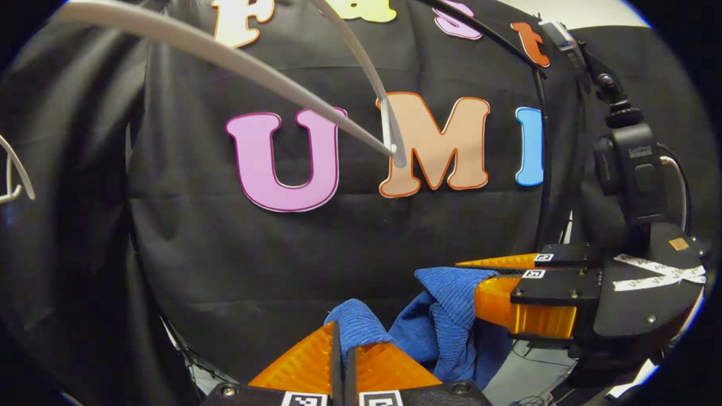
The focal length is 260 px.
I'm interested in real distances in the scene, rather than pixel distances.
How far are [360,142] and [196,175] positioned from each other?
1.408 ft

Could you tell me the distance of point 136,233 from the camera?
0.501m

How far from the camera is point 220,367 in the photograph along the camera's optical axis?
0.618 meters

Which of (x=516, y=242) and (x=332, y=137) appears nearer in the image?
(x=332, y=137)

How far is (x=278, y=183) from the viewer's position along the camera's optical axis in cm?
58.8

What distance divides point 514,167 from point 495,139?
4.69 inches

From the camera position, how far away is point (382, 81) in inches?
21.71

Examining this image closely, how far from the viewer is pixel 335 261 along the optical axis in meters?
0.623

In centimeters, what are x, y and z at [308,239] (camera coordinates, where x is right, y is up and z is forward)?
(-12.7, -10.2, 60.6)

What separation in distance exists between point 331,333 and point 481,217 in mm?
671

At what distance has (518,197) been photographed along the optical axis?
687 mm

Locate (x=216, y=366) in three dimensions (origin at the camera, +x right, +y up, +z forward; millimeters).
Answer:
(-499, -662, 617)

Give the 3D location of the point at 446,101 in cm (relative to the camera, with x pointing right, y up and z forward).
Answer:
(22.8, 30.1, 59.5)

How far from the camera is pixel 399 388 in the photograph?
0.234 ft

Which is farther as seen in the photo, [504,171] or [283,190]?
[504,171]

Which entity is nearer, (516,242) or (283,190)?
(283,190)

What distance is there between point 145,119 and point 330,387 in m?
0.811

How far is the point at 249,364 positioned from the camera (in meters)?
0.624

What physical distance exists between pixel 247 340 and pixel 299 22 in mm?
1046

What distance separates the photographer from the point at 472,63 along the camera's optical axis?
587mm

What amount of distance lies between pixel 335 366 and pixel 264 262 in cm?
56.2
